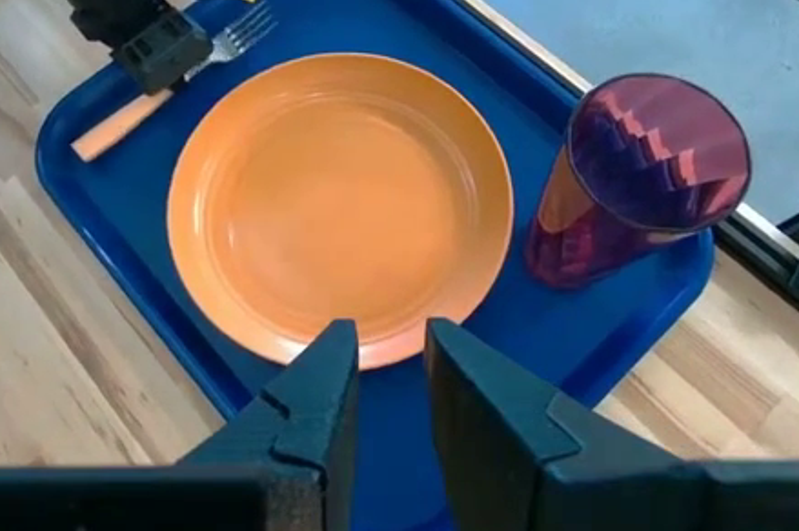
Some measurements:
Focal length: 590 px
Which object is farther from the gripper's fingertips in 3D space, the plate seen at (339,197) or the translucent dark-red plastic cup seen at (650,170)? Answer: The plate.
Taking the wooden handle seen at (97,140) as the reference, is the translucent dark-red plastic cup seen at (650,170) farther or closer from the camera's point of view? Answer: Closer.
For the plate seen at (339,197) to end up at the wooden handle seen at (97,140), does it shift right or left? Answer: Left.
